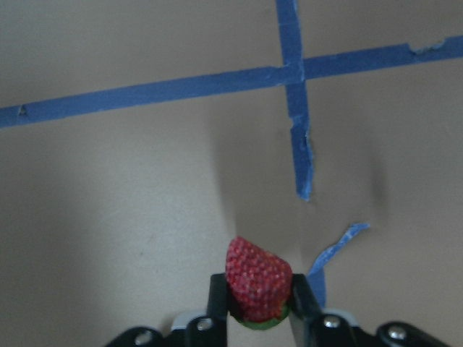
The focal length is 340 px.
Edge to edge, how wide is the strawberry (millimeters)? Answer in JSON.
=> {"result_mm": 27}
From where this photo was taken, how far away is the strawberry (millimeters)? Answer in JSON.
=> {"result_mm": 136}
